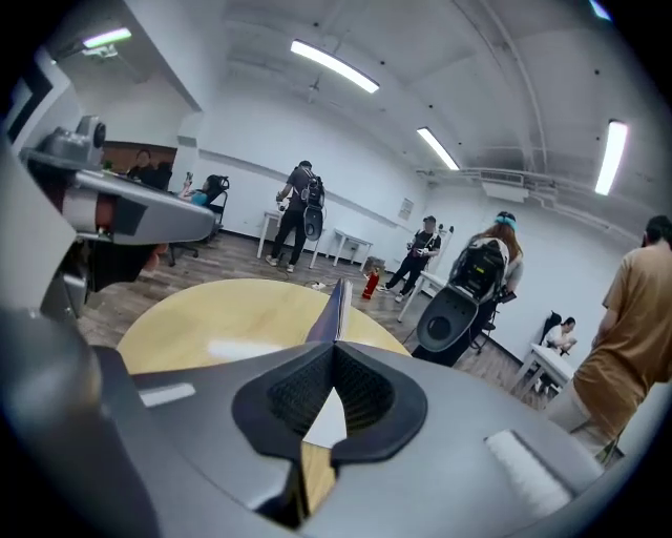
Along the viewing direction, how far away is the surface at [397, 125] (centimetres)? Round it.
658cm
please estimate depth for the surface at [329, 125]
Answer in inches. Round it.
275in
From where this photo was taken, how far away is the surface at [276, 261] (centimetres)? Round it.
621cm
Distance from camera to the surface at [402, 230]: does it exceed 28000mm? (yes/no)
No
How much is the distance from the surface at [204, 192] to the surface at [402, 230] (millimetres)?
12048mm
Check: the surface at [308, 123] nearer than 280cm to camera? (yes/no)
No
